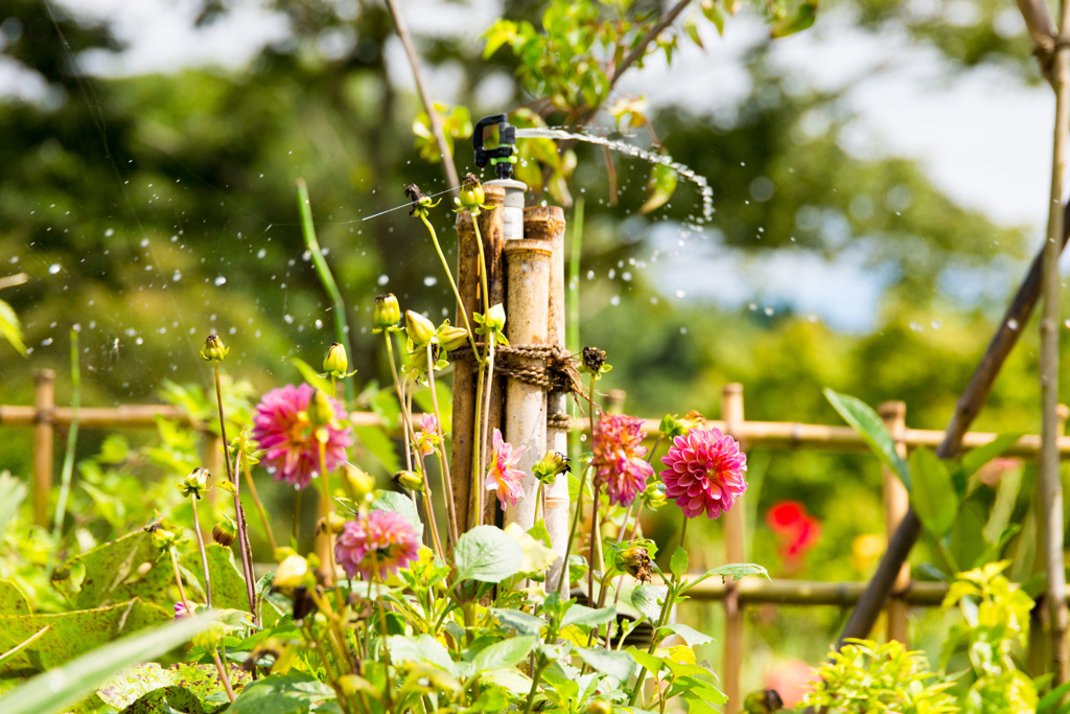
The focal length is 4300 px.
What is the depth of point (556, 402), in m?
3.98
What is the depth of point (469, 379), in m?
3.94
